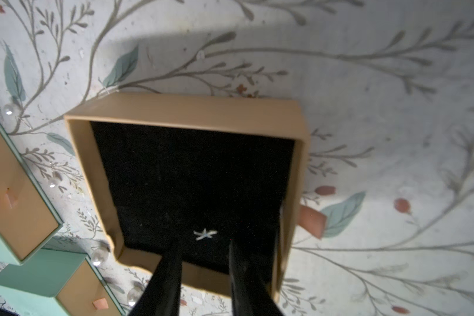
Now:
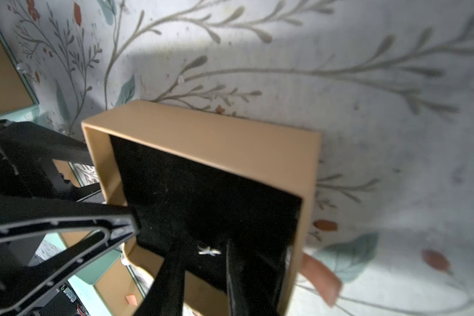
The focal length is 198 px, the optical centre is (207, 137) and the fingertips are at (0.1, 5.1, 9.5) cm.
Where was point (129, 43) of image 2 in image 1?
[137, 8]
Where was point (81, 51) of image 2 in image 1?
[58, 9]
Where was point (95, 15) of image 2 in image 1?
out of view
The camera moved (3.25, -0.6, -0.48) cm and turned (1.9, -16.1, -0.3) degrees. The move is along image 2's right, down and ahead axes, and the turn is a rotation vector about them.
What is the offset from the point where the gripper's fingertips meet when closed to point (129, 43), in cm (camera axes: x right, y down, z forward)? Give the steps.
Same point in image 1: (137, 8)
Lens distortion: small
Corrected for the turn = (137, 8) rotated by (-1.9, 16.1, 0.3) degrees = (197, 24)
Parallax in x = 197 - 129 = 68 px
Pixels from centre = 197 - 207 = -10 px
Depth = (focal length × move right - pixels from centre × move ahead) / parallax = (198 × 3.25 - (-10) × (-0.48)) / 68 = (643.5 - 4.8) / 68 = 638.7 / 68 = 9.4 cm
Right of the camera ≈ -3.7 cm
Down from the camera ≈ -4.2 cm
From the fingertips = (right, down, depth) - fingertips = (-3.7, -4.2, 9.4) - (0.1, 5.1, 9.5) = (-3.8, -9.3, -0.1) cm
Between the fingers? no
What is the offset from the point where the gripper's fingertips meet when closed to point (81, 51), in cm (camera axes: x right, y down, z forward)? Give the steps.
Same point in image 1: (58, 9)
Lens distortion: small
Corrected for the turn = (58, 9) rotated by (-1.9, 16.1, 0.3) degrees = (134, 35)
Parallax in x = 134 - 81 = 53 px
Pixels from centre = 134 - 207 = -73 px
Depth = (focal length × move right - pixels from centre × move ahead) / parallax = (198 × 3.25 - (-73) × (-0.48)) / 53 = (643.5 - 35.04) / 53 = 608.46 / 53 = 11.5 cm
Right of the camera ≈ -7.3 cm
Down from the camera ≈ -4.7 cm
From the fingertips = (right, down, depth) - fingertips = (-7.3, -4.7, 11.5) - (0.1, 5.1, 9.5) = (-7.4, -9.8, 2.0) cm
Between the fingers? no
